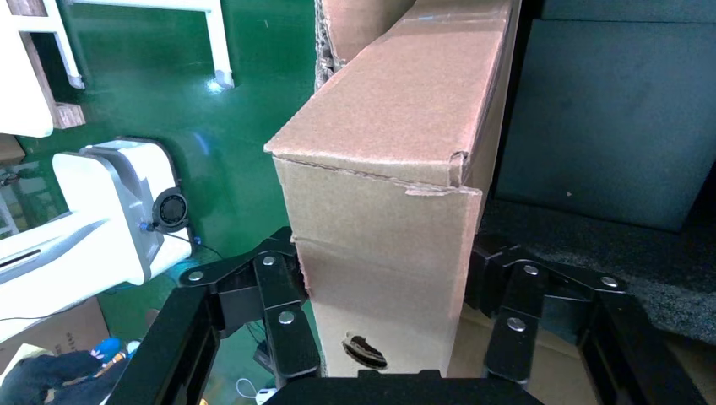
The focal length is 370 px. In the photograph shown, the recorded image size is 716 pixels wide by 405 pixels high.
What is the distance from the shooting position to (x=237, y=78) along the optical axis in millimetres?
1240

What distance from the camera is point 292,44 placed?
108.1cm

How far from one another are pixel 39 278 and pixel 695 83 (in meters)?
1.73

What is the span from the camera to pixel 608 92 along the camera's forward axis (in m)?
0.31

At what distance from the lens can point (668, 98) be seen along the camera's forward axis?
29.2 cm

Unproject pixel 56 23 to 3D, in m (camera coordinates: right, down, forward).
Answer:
(-1.287, -0.785, 1.554)

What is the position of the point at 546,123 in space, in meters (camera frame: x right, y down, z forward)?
(0.176, -0.078, 0.342)

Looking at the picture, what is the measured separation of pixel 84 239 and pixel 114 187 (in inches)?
9.28

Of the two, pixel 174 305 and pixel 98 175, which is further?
pixel 98 175

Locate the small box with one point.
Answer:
(396, 168)

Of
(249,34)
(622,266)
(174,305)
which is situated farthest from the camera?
(249,34)

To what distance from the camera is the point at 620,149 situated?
0.32 m

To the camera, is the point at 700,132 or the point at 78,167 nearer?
the point at 700,132

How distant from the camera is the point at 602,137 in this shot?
0.33 m

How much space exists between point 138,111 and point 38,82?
0.88 meters

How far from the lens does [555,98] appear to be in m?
0.33

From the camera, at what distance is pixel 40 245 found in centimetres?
132.9

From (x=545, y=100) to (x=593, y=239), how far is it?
132 millimetres
